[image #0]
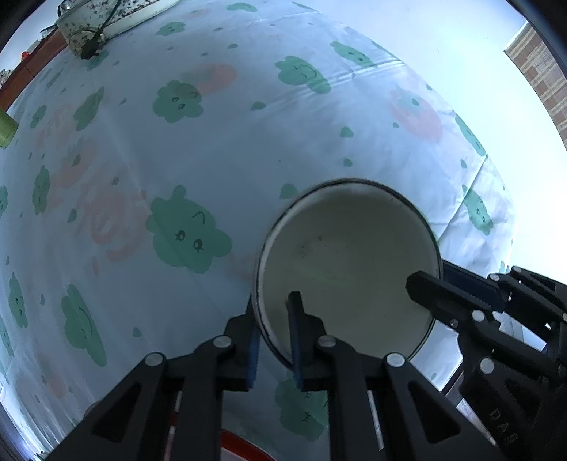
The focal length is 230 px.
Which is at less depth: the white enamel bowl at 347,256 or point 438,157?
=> the white enamel bowl at 347,256
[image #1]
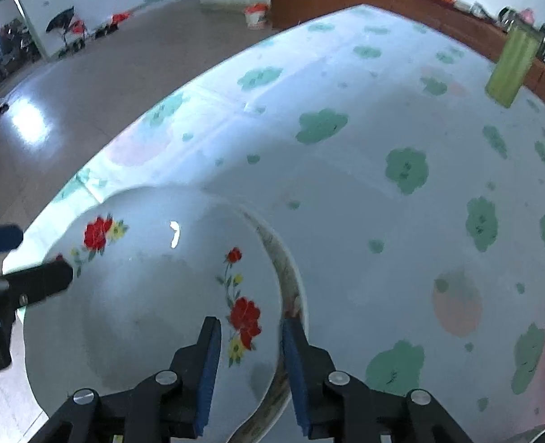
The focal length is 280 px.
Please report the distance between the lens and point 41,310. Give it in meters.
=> 0.122m
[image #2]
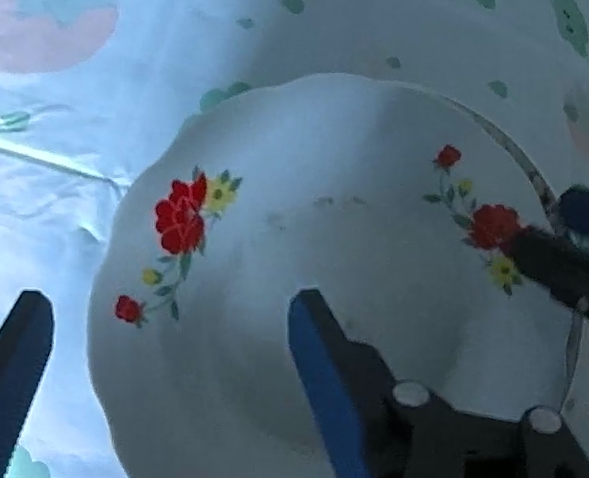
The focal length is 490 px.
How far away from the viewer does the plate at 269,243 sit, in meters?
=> 0.183m
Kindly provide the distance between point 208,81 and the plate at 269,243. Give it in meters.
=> 0.087m
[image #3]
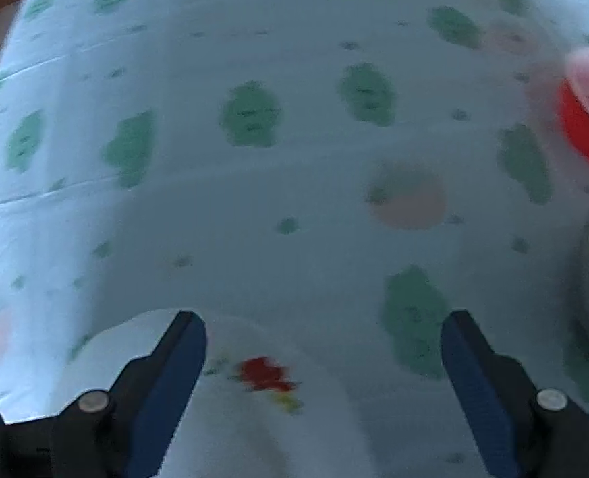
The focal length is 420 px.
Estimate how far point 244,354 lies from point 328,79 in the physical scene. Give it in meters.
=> 0.225m
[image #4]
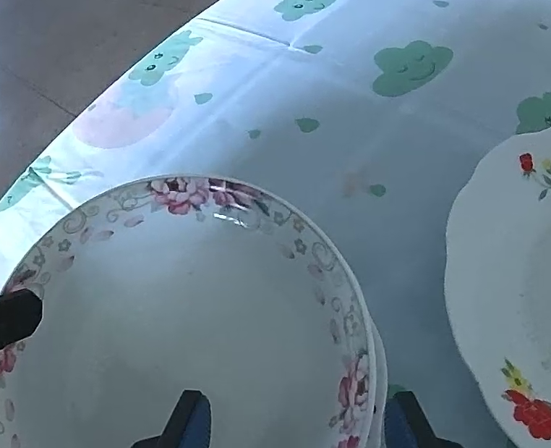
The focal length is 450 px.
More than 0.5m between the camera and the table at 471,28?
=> nope
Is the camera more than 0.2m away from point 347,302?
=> nope
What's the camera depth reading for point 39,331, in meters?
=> 0.188m
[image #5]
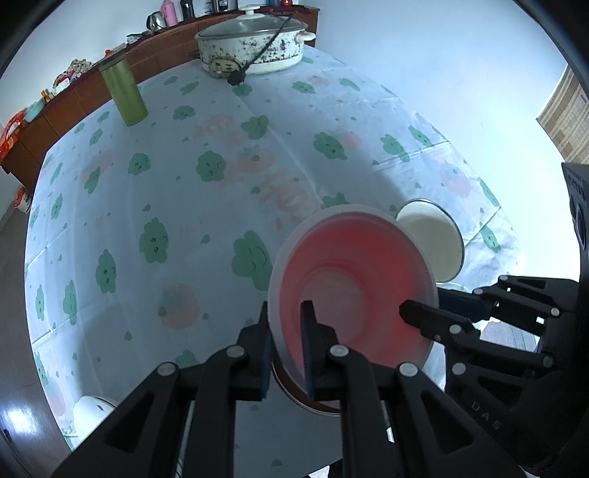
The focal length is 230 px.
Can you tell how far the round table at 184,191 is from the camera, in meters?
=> 0.285m
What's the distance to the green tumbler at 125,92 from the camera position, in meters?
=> 0.279m
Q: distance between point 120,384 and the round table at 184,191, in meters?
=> 0.279m
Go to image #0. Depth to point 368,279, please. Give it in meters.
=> 0.142m
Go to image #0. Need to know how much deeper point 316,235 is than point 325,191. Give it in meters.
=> 0.037m
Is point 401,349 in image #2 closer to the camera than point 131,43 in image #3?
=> yep
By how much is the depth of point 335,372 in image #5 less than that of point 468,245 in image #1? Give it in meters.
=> 0.123m
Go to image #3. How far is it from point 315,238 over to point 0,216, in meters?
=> 0.260m
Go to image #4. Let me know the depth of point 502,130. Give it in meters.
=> 0.228m
